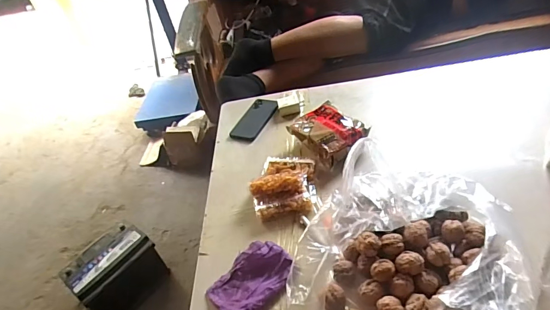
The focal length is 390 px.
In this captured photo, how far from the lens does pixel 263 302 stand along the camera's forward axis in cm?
62.7

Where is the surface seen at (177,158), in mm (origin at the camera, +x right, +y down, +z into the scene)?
(-383, 14, 1531)

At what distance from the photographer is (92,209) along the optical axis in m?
1.47

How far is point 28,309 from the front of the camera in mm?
1240

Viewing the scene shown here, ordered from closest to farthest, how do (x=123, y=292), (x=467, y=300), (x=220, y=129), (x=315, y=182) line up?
(x=467, y=300) → (x=315, y=182) → (x=220, y=129) → (x=123, y=292)

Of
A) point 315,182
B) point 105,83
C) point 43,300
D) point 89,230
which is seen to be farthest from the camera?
point 105,83

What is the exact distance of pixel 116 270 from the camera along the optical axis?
1.10m

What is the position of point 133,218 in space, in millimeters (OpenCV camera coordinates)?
(-524, 233, 1439)

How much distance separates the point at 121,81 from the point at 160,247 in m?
1.17

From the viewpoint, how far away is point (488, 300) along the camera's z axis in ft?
1.67

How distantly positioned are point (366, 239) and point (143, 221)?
1.02 m

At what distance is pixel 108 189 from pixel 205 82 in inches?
23.11

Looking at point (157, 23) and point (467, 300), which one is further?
point (157, 23)

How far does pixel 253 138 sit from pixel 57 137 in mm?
1328

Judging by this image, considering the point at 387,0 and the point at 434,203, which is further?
the point at 387,0

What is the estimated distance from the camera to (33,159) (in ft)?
5.73

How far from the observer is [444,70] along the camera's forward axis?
1.03 metres

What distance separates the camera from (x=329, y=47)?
120.7 centimetres

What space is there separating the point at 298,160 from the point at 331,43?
53.9 cm

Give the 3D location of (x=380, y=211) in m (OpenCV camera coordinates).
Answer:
(0.150, 0.081, 0.557)

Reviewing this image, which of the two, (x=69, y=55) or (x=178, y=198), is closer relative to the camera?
(x=178, y=198)

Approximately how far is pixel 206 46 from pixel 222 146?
66.3 cm

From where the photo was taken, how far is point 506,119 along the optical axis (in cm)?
89.4
